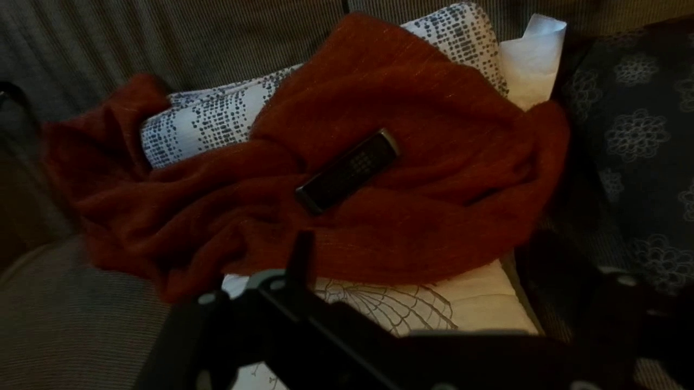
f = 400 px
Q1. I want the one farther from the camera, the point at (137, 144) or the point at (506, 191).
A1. The point at (137, 144)

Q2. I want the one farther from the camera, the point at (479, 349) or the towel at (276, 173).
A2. The towel at (276, 173)

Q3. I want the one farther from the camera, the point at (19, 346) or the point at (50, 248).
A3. The point at (50, 248)

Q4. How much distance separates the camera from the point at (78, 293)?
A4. Around 734 mm

